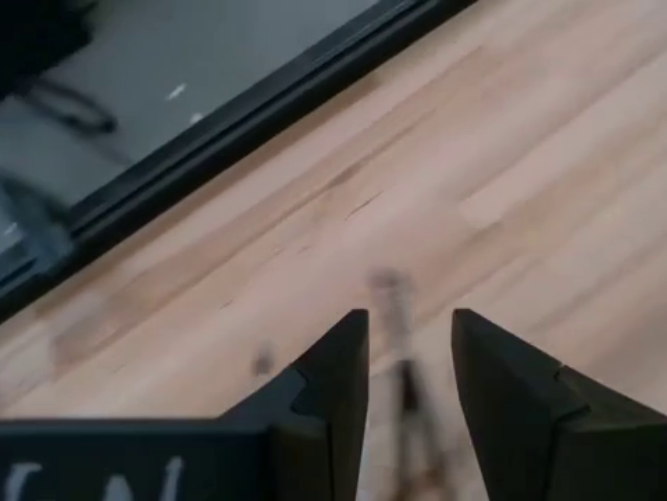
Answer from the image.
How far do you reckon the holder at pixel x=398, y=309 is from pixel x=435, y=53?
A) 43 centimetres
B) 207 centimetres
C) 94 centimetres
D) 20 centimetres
D)

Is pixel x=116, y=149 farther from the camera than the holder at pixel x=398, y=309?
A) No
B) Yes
B)

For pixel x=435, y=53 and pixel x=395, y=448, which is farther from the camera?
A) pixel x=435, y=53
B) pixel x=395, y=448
A)

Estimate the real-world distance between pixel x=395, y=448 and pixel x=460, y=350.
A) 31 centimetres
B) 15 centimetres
B)

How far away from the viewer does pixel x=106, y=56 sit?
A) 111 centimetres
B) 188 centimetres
B)

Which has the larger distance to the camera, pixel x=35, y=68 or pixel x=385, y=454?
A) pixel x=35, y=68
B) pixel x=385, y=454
A)

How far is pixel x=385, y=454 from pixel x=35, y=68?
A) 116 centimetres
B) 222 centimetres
B)

